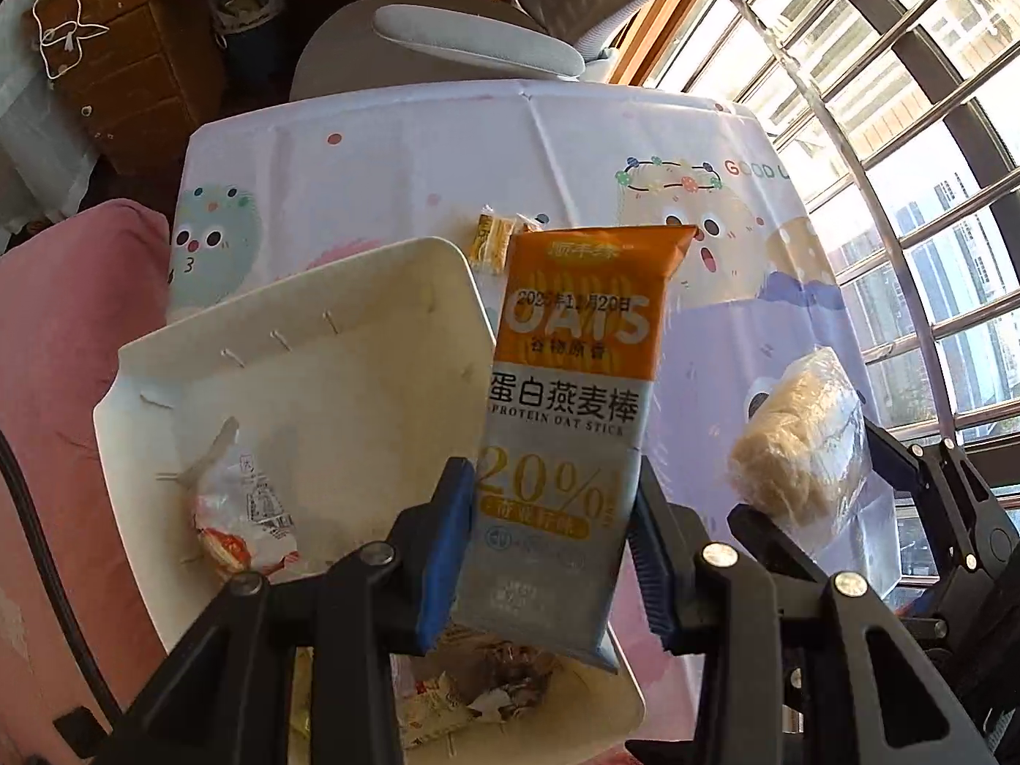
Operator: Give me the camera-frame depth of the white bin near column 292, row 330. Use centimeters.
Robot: 26.1 centimeters.
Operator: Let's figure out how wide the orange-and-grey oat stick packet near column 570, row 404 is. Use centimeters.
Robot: 3.9 centimeters.
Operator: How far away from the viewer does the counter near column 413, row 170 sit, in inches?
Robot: 13.6 inches.
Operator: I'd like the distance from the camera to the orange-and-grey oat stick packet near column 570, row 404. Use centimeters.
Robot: 10.7 centimeters.
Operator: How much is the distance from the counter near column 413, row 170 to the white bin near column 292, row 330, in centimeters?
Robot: 17.1 centimeters.
